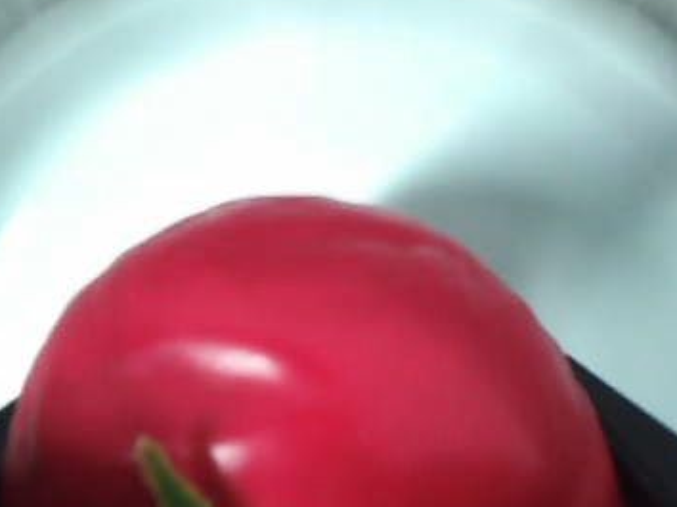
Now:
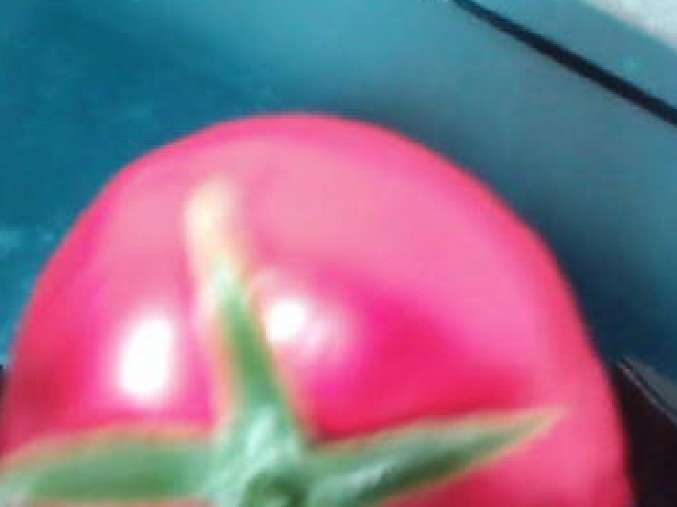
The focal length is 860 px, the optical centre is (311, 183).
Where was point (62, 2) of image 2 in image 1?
out of view
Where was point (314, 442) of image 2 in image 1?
moved
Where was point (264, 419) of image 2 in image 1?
moved
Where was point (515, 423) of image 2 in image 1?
moved
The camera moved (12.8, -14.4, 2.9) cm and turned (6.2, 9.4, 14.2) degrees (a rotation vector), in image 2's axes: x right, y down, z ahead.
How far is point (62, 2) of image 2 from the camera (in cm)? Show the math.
In image 1: out of view, so can't triangulate
Depth: about 16.0 cm
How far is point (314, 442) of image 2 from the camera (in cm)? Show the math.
In image 1: it moved, so can't triangulate
Depth: about 8.0 cm
